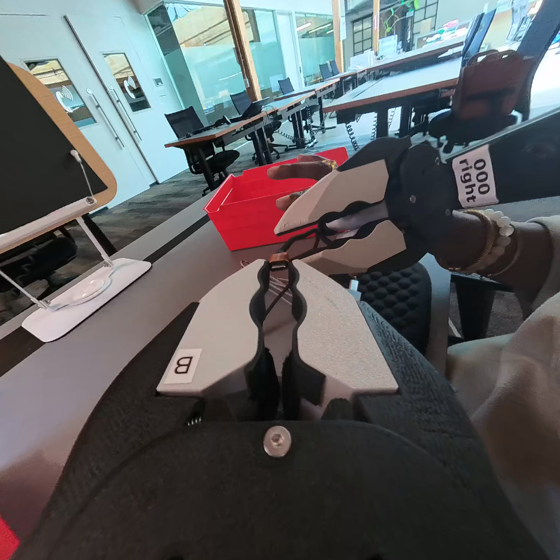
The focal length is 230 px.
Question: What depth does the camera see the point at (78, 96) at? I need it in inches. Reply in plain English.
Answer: From where the picture was taken, the point at (78, 96) is about 141.7 in away.

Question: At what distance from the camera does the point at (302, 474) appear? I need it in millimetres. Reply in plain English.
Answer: Along the camera's viewing axis, the point at (302, 474) is 45 mm out.

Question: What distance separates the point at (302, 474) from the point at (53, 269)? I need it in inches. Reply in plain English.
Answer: The 3D distance between the point at (302, 474) and the point at (53, 269) comes to 79.1 in.

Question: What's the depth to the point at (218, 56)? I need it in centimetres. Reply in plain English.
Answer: The camera is separated from the point at (218, 56) by 481.4 cm.

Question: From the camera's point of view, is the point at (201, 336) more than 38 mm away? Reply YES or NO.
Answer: YES

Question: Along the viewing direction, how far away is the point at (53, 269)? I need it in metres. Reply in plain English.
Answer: Measured from the camera, the point at (53, 269) is 1.466 m away.

